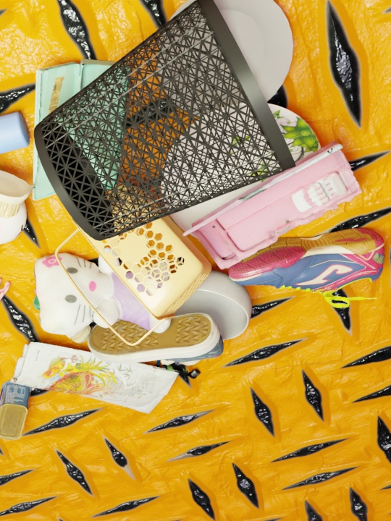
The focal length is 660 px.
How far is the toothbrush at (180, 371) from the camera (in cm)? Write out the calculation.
Edges: (160, 364), (197, 376)
Physical size across the line of sight ~ 6.5 cm
Size in pixels = sqrt((197 - 160)**2 + (376 - 364)**2) = 39 px
Depth = focal length * physical size / size in pixels = 660 * 6.5 / 39 = 110.0 cm
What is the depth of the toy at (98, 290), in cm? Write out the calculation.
Edges: (40, 320), (158, 320)
Physical size across the line of sight ~ 18.2 cm
Size in pixels = 158 - 40 = 118 px
Depth = focal length * physical size / size in pixels = 660 * 18.2 / 118 = 101.8 cm
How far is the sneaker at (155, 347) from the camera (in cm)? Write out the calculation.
Edges: (88, 347), (220, 334)
Physical size across the line of sight ~ 21.2 cm
Size in pixels = sqrt((220 - 88)**2 + (347 - 334)**2) = 133 px
Depth = focal length * physical size / size in pixels = 660 * 21.2 / 133 = 105.2 cm
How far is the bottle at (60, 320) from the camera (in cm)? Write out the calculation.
Edges: (39, 319), (92, 319)
Physical size across the line of sight ~ 8.7 cm
Size in pixels = 92 - 39 = 53 px
Depth = focal length * physical size / size in pixels = 660 * 8.7 / 53 = 108.3 cm
